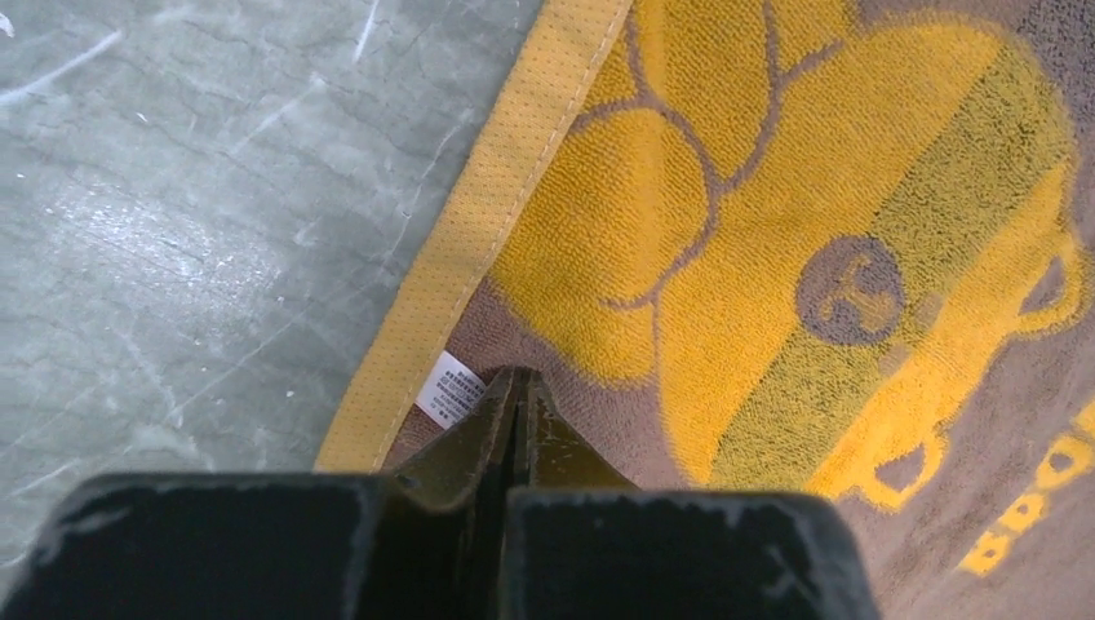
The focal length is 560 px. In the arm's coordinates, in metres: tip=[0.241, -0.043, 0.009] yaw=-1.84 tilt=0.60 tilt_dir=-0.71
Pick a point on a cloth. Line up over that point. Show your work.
Cloth: at (785, 287)
Spot straight below the gripper: (519, 373)
Offset right in the image ≈ 0.080 m
Offset up in the image ≈ 0.019 m
Image right, in the arm's axes = (cos(yaw), sin(yaw)) = (cos(-1.84), sin(-1.84)) = (-0.266, -0.964)
Image up, in the arm's axes = (-sin(yaw), cos(yaw)) = (0.964, -0.266)
Move = offset right × image right + offset up × image up = 0.080 × (-0.266, -0.964) + 0.019 × (0.964, -0.266) = (-0.003, -0.082) m
Target = tip + move = (0.241, -0.043) + (-0.003, -0.082) = (0.238, -0.125) m
Distance to move = √((-0.003)² + (-0.082)²) = 0.082 m
Already lined up (within 0.02 m)? 0.082 ≥ 0.02, so no
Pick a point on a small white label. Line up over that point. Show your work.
Small white label: at (453, 388)
Spot straight below the gripper: (519, 373)
Offset right in the image ≈ -0.018 m
Offset up in the image ≈ -0.001 m
Image right, in the arm's axes = (cos(yaw), sin(yaw)) = (cos(-1.84), sin(-1.84)) = (-0.266, -0.964)
Image up, in the arm's axes = (-sin(yaw), cos(yaw)) = (0.964, -0.266)
Move = offset right × image right + offset up × image up = -0.018 × (-0.266, -0.964) + (-0.001) × (0.964, -0.266) = (0.004, 0.018) m
Target = tip + move = (0.241, -0.043) + (0.004, 0.018) = (0.245, -0.025) m
Distance to move = √(0.004² + 0.018²) = 0.018 m
Already lined up (within 0.02 m)? 0.018 < 0.02, so yes
